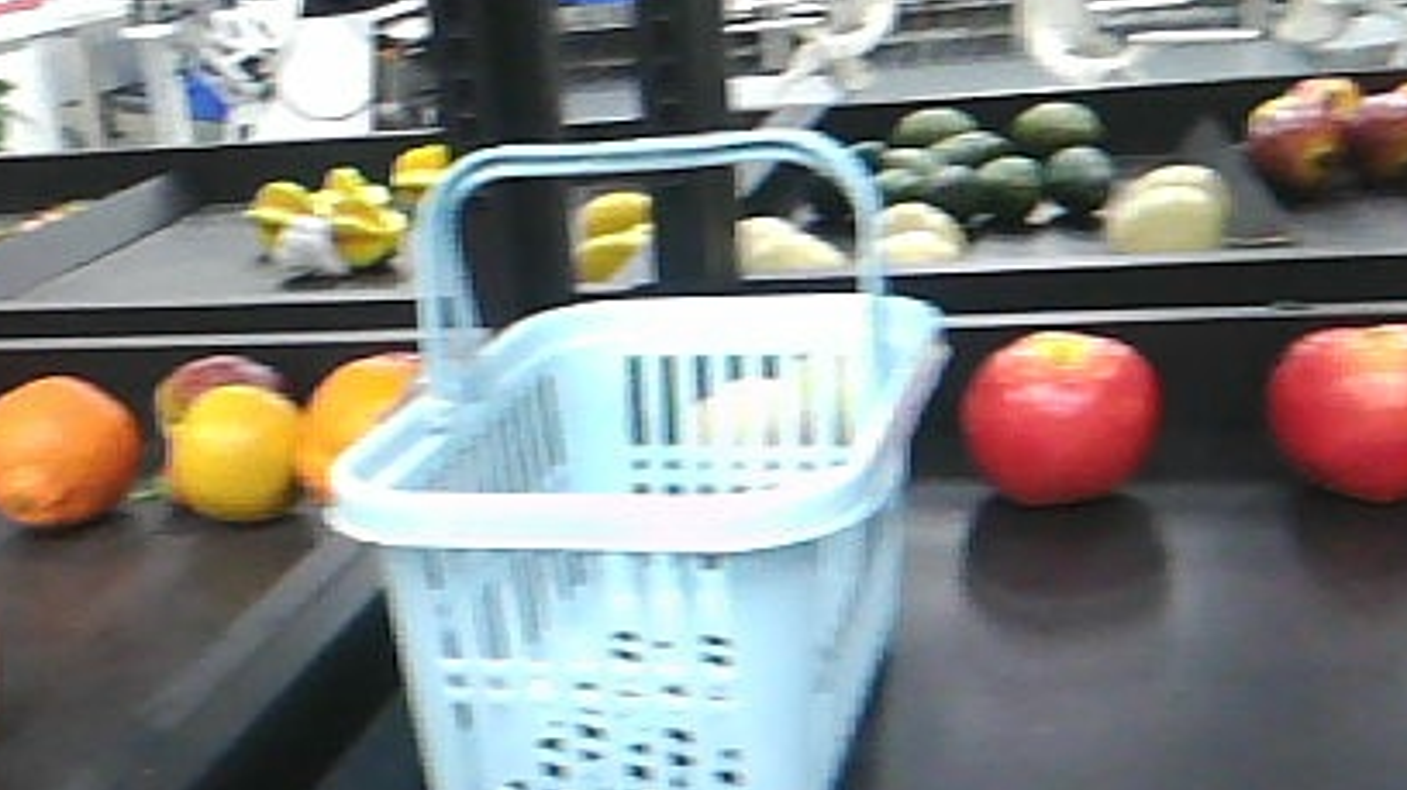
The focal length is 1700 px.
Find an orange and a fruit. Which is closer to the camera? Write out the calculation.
Orange: at (50, 450), depth ~ 101.9 cm
Fruit: at (1377, 412), depth ~ 85.0 cm
Depths: 85.0 < 101.9
Answer: fruit
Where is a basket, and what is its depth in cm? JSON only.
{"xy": [556, 526], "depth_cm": 55.9}
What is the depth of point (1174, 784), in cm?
65.1
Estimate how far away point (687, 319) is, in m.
0.81
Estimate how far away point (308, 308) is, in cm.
126.5
